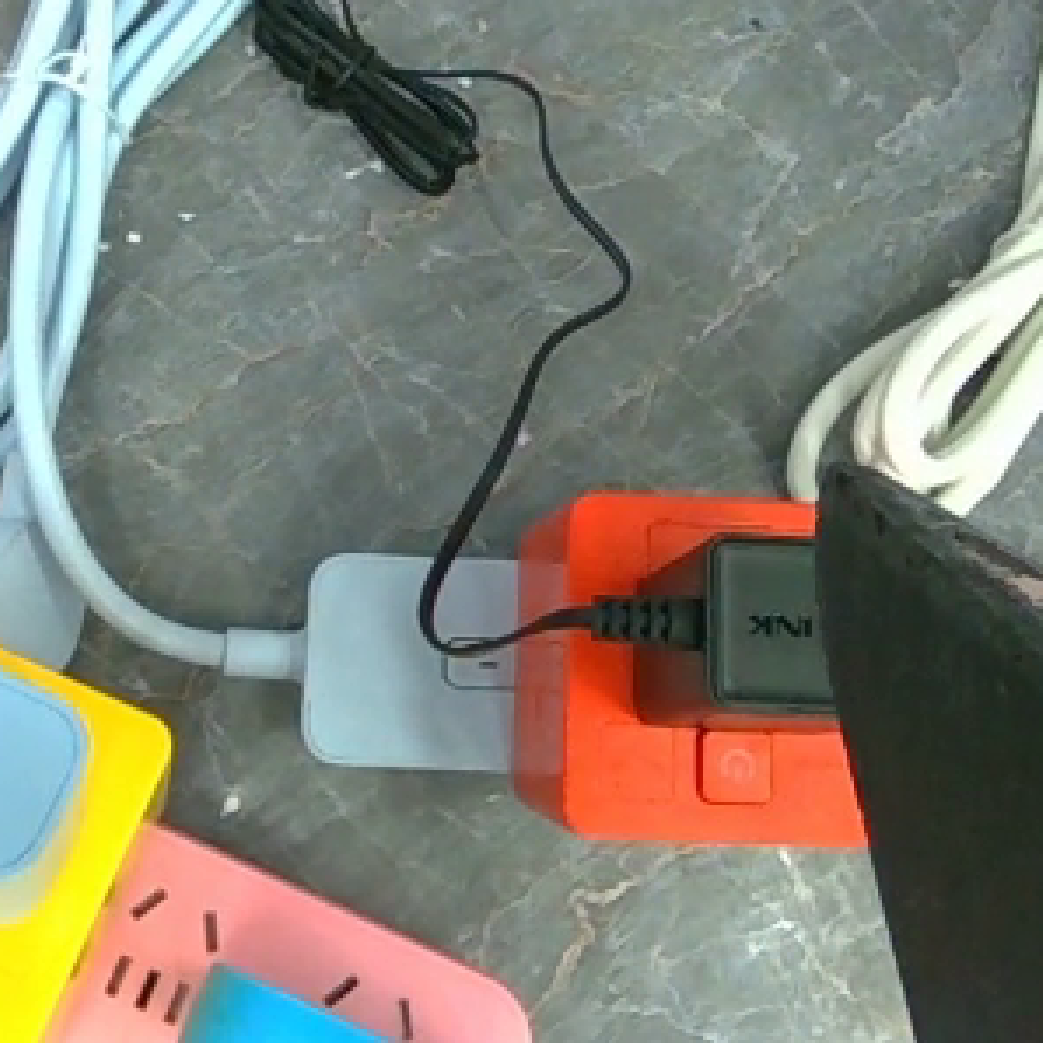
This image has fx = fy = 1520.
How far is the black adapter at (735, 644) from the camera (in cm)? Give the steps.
True size: about 2.7 cm
Opposite edges: (735, 537), (735, 726)
Size in the image = 726 - 537 = 189 px
Depth = focal length * true size / size in the image = 1520 * 2.7 / 189 = 21.7 cm
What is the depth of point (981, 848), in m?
0.108
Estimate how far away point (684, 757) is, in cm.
25.8
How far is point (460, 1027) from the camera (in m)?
0.297
